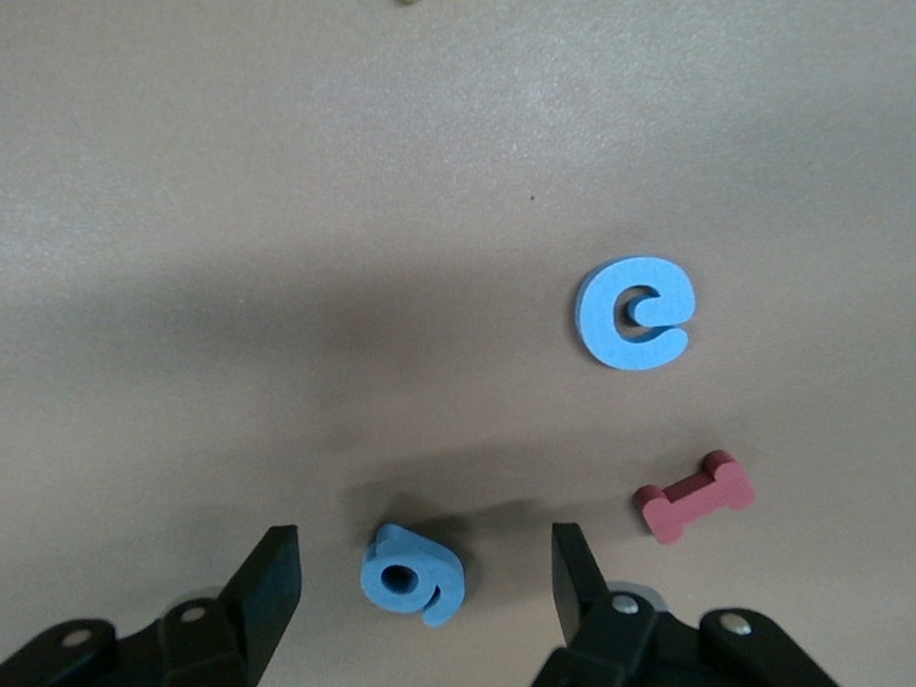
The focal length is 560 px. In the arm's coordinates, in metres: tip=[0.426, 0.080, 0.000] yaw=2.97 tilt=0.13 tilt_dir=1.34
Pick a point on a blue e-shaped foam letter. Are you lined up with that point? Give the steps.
Blue e-shaped foam letter: at (637, 312)
Where the gripper would land: (425, 538)
Error right in the picture ≈ 0.059 m
Error up in the picture ≈ 0.070 m
Picture right, in the arm's axes = (cos(yaw), sin(yaw)) = (cos(2.97), sin(2.97)) = (-0.985, 0.171)
Picture up, in the arm's axes = (-sin(yaw), cos(yaw)) = (-0.171, -0.985)
Move = error right × picture right + error up × picture up = 0.059 × (-0.985, 0.171) + 0.070 × (-0.171, -0.985) = (-0.070, -0.059) m
Goal = tip + move = (0.426, 0.080) + (-0.070, -0.059) = (0.356, 0.021) m
Distance to move = √((-0.070)² + (-0.059)²) = 0.092 m
Lined up (within 0.02 m)? 0.092 ≥ 0.02, so no
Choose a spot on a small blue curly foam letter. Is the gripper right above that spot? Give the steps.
Small blue curly foam letter: at (412, 576)
Where the gripper would land: (425, 538)
Error right in the picture ≈ -0.005 m
Error up in the picture ≈ -0.015 m
Picture right, in the arm's axes = (cos(yaw), sin(yaw)) = (cos(2.97), sin(2.97)) = (-0.985, 0.171)
Picture up, in the arm's axes = (-sin(yaw), cos(yaw)) = (-0.171, -0.985)
Move = error right × picture right + error up × picture up = -0.005 × (-0.985, 0.171) + (-0.015) × (-0.171, -0.985) = (0.007, 0.014) m
Goal = tip + move = (0.426, 0.080) + (0.007, 0.014) = (0.433, 0.094) m
Distance to move = √(0.007² + 0.014²) = 0.016 m
Lined up (within 0.02 m)? 0.016 < 0.02, so yes
